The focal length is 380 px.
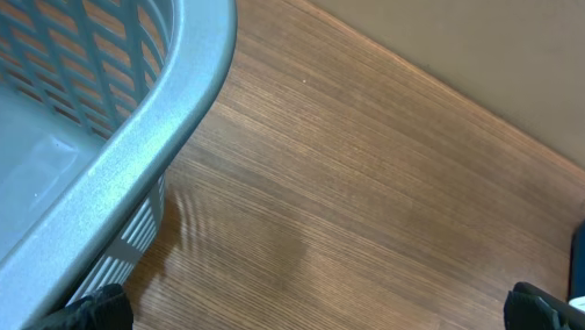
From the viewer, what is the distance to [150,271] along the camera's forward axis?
35.4 cm

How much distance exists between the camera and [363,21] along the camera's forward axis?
477mm

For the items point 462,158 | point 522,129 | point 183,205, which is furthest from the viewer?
point 522,129

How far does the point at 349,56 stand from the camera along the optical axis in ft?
1.57

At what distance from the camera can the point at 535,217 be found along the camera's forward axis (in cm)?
45.1

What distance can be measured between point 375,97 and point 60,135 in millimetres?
336

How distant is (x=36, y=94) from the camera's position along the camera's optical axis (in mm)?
326

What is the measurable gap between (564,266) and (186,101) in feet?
1.68

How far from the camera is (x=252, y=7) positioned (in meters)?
0.47

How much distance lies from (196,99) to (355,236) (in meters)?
0.32

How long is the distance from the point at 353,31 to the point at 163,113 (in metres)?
0.43

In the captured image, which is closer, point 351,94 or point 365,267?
point 365,267

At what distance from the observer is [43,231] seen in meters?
0.09

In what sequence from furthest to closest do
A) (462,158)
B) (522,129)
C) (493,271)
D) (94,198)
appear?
(522,129) → (462,158) → (493,271) → (94,198)

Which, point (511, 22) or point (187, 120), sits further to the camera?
point (511, 22)

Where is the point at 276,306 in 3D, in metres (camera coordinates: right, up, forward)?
(-0.015, -0.136, 0.363)

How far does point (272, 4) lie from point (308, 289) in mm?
348

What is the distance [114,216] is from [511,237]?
465 millimetres

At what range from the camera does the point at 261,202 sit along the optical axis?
0.40 m

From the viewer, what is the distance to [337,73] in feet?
1.53

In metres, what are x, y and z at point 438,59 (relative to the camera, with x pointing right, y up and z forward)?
(0.186, 0.134, 0.470)

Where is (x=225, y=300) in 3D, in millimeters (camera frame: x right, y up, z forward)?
(-62, -127, 357)

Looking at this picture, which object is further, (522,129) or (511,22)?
(522,129)
